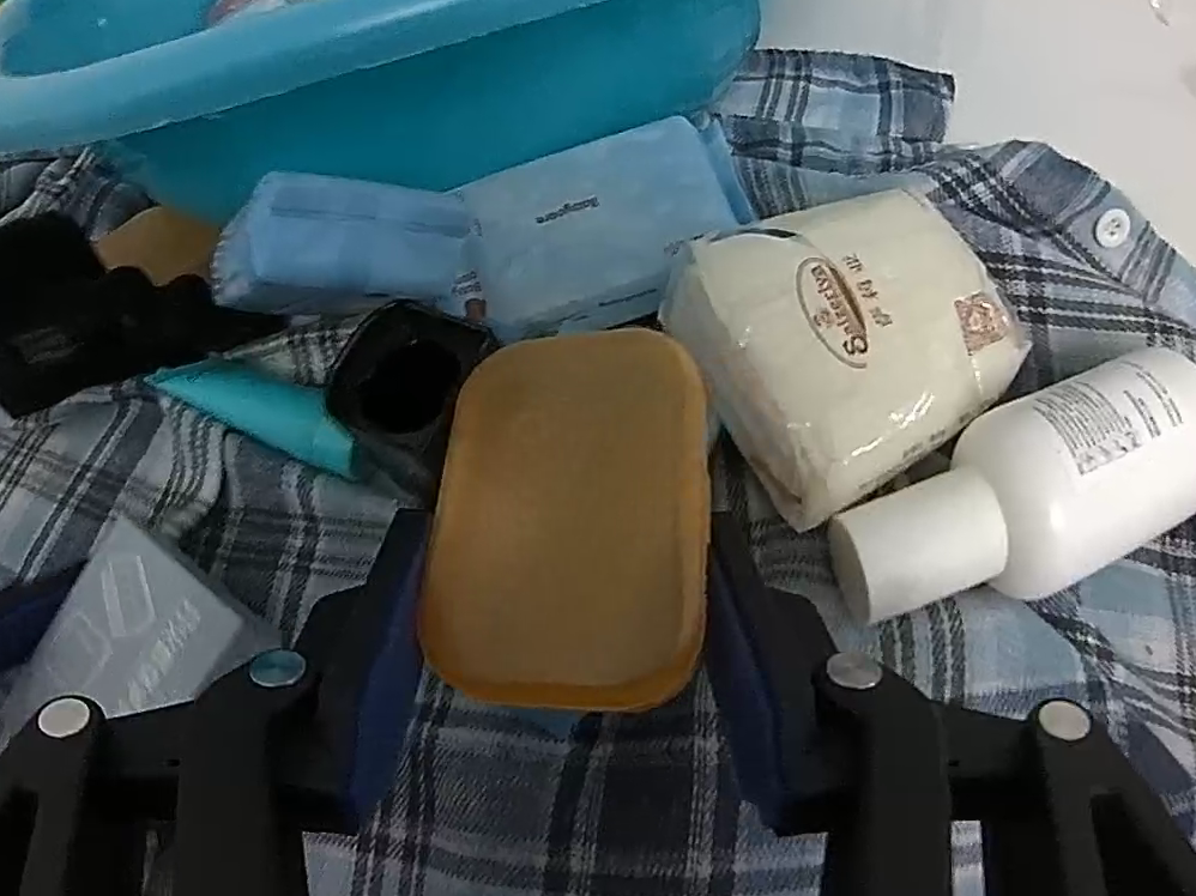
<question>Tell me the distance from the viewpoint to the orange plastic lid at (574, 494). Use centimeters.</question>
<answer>10.7 cm.</answer>
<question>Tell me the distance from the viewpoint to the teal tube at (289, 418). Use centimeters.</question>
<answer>17.3 cm.</answer>
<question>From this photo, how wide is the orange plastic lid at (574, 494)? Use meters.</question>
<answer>0.041 m.</answer>
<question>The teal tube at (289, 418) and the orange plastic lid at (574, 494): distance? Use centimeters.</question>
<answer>9.5 cm.</answer>
